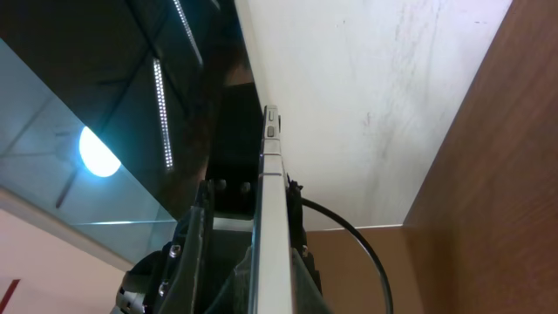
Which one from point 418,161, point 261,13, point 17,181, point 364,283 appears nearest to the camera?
point 261,13

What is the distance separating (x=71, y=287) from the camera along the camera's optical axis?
1595 mm

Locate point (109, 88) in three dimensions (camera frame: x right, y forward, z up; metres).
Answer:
(-0.341, 0.574, 0.138)

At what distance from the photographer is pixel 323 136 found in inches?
24.27

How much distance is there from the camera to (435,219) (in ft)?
2.243

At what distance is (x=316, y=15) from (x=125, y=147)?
0.573 metres

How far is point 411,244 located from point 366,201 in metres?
0.214

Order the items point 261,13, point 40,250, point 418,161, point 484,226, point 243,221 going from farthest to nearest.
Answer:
point 40,250 > point 418,161 > point 484,226 > point 261,13 > point 243,221

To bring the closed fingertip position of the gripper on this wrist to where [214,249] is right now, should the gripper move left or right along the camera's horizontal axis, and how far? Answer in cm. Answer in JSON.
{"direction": "left", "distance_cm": 3.9}

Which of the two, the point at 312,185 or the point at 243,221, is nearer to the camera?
the point at 243,221

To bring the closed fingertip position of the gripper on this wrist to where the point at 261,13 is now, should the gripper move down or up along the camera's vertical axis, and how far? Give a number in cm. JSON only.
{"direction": "up", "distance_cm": 24.5}

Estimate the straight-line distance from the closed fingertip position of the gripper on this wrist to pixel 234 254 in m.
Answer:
0.088

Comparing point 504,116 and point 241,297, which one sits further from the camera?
point 504,116

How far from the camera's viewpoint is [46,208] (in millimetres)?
1067

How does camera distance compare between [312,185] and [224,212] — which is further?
[312,185]

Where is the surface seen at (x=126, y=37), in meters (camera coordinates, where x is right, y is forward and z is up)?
(-0.255, 0.478, 0.203)

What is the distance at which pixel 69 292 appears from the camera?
1.657 meters

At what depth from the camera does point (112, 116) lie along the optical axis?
637 millimetres

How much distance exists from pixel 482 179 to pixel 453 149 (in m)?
0.105

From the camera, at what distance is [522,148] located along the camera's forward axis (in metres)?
0.385

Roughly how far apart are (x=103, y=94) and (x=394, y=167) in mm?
680

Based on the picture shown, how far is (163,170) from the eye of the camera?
2.617 ft

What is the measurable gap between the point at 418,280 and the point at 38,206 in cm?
134.4

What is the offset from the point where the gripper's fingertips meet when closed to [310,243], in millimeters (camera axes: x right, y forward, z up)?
(116, 861, -261)

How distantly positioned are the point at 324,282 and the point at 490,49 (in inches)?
29.04

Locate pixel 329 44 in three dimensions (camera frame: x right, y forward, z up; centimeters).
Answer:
(8.3, 44.6, 17.7)

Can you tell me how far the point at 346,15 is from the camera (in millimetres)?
410
